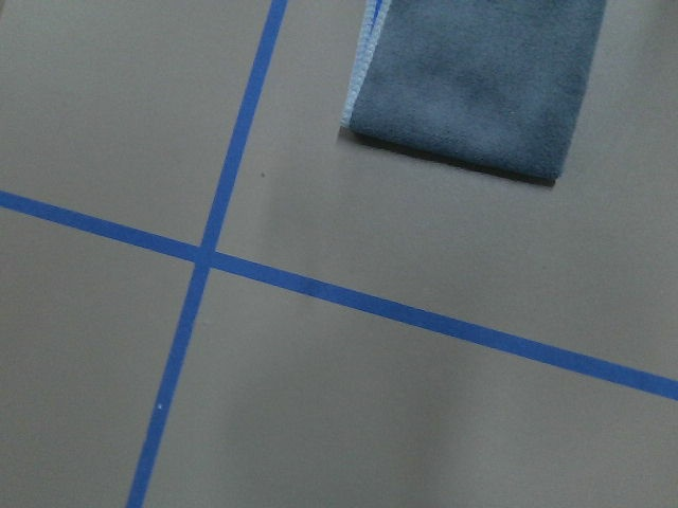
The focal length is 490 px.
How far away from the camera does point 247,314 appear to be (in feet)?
0.943

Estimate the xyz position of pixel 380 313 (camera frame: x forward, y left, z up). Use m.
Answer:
(0.277, -0.023, -0.035)

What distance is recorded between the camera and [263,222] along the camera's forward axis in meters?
0.290

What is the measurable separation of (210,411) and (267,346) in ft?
0.167

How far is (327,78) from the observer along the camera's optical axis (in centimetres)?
29.1

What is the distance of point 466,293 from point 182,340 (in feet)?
0.550

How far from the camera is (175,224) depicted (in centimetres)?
29.7

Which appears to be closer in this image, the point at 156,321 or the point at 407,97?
the point at 407,97

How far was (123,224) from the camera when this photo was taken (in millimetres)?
302

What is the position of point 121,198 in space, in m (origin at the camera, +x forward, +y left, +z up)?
(0.303, 0.136, 0.034)

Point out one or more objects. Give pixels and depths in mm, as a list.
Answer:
- folded grey cloth [476,75]: 270 mm

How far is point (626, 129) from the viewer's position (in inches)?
10.50

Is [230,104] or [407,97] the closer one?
[407,97]

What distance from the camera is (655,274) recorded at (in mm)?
260

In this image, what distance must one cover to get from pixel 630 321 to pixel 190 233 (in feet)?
0.827

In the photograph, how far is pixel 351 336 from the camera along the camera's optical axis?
279mm

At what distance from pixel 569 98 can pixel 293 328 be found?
196 millimetres

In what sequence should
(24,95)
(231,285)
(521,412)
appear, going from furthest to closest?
1. (24,95)
2. (231,285)
3. (521,412)
